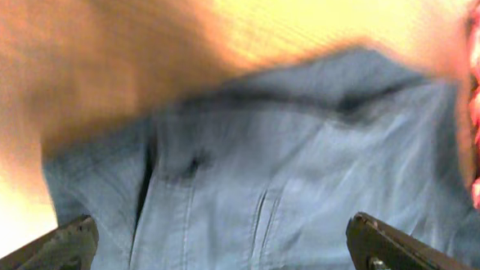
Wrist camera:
My fingers vs the pale blue cloth located at [288, 157]: how far apart, left to right?
A: right by 6.2 cm
B: left by 6.2 cm
Answer: A
